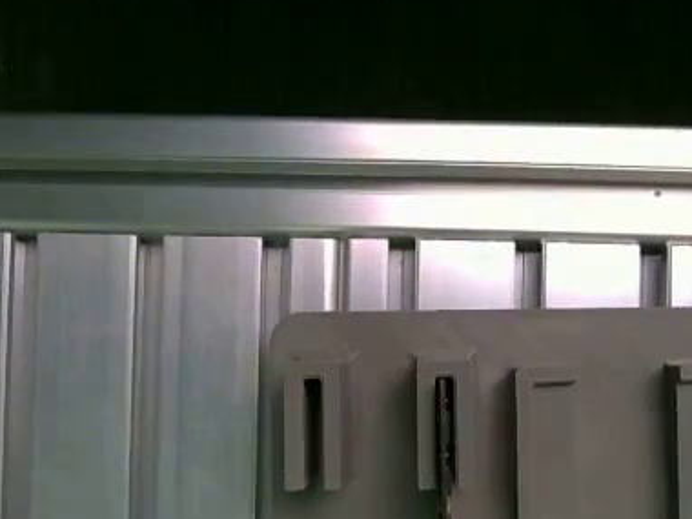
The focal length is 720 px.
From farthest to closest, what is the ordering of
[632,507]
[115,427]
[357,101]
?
[357,101] → [115,427] → [632,507]

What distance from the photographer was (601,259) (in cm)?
22.1

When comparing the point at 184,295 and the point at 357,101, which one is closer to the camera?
the point at 184,295

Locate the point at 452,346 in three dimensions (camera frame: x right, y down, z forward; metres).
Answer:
(0.032, 0.027, 0.216)

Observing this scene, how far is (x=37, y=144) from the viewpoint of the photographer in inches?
9.49

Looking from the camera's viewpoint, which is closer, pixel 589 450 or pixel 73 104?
pixel 589 450

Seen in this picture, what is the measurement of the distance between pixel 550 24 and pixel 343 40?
0.973 feet

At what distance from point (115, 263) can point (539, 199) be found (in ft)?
0.44

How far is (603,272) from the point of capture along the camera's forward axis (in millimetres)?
221

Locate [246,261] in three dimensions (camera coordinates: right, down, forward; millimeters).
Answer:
(-30, 1, 232)

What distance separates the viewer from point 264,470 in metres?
0.22

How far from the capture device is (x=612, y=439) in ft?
0.68

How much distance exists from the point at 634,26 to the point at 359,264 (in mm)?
958

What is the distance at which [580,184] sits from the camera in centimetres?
22.6

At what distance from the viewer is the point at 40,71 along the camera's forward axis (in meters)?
1.12

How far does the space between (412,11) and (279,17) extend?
0.619 ft

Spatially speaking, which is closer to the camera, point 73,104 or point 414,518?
point 414,518

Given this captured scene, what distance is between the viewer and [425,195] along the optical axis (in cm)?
23.0

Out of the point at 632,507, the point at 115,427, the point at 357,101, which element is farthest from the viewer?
the point at 357,101

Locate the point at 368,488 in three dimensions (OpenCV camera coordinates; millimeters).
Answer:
(7, 70, 215)

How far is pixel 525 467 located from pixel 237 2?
1.00 m

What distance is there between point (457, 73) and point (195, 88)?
376 mm

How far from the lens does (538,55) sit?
1.03 metres
